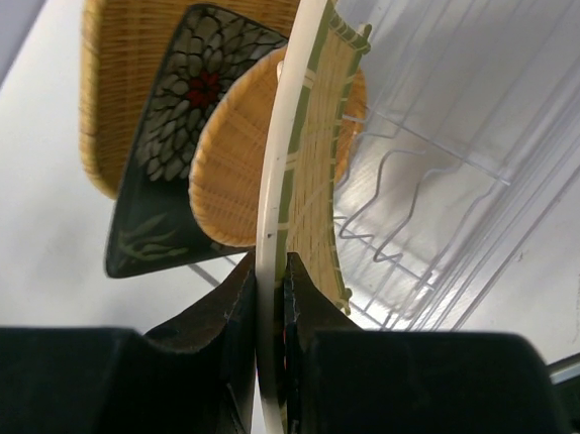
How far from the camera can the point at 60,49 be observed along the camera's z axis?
545mm

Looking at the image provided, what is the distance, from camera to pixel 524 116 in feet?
1.053

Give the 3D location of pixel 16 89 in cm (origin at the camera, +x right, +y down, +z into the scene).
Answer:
(-42.2, -19.7, 60.2)

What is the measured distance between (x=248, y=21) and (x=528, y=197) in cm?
26.4

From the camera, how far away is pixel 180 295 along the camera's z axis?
0.521 metres

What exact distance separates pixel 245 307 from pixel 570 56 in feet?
1.106

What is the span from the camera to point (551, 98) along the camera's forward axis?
0.311 meters

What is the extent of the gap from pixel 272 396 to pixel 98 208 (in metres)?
0.525

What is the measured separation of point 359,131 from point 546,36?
163 millimetres

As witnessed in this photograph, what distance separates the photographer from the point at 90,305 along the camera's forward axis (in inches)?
23.95

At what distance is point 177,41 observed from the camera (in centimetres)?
20.3

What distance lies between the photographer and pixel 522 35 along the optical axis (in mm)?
312

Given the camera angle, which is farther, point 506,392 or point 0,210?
point 0,210

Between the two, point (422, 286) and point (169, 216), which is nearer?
point (169, 216)

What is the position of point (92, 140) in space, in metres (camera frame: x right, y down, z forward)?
(-0.122, -0.047, 0.243)

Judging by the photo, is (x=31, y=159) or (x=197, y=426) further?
(x=31, y=159)

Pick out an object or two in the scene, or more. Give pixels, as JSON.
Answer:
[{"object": "fringed plate", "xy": [310, 144]}, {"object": "orange round plate", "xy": [230, 175]}]

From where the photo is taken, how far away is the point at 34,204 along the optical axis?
628 millimetres
